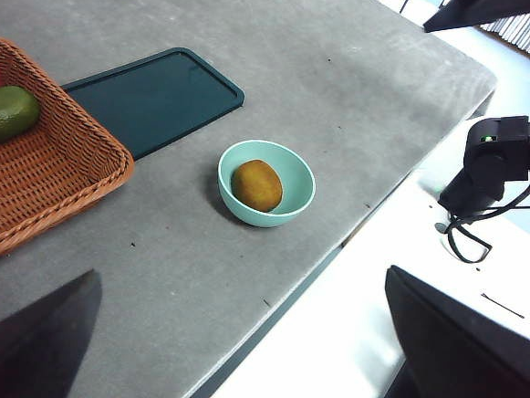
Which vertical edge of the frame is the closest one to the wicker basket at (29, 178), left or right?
left
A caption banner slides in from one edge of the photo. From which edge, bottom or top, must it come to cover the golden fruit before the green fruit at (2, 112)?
bottom
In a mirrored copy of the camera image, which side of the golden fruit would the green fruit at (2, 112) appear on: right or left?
right
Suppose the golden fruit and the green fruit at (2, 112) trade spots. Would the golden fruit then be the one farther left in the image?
yes
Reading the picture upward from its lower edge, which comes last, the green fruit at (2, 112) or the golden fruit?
the green fruit
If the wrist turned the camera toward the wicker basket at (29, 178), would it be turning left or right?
left
